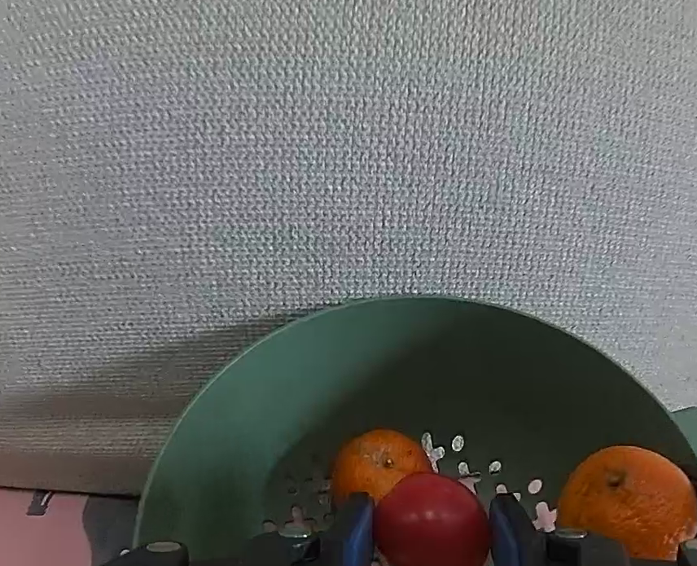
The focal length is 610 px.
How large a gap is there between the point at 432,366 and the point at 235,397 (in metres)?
0.08

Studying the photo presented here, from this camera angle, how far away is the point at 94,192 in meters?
0.21

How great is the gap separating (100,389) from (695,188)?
0.902 ft

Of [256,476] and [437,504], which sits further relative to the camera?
[256,476]

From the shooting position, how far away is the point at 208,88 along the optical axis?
0.20 m

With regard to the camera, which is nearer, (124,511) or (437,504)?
(437,504)

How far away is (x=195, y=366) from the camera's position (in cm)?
24.5

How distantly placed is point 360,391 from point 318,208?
0.08 metres

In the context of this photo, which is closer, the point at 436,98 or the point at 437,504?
the point at 437,504

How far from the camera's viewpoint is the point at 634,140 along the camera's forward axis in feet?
0.74

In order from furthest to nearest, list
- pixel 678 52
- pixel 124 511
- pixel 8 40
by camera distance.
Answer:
pixel 124 511
pixel 678 52
pixel 8 40

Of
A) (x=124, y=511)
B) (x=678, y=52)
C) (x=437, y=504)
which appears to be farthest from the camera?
(x=124, y=511)

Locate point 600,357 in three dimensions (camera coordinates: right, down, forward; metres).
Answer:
(0.097, 0.028, 0.219)

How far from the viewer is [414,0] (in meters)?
0.20

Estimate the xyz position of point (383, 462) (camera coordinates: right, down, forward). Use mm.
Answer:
(13, 72, 235)

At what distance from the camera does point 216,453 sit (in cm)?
21.4

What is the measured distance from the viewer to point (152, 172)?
0.21m

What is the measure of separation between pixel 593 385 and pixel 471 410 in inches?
2.25

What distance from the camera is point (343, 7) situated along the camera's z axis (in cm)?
19.9

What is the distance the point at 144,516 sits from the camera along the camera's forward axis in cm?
17.2

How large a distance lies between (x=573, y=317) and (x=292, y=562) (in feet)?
0.64

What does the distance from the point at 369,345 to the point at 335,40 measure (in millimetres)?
118

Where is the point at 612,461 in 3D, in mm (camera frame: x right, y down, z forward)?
(77, 52, 160)
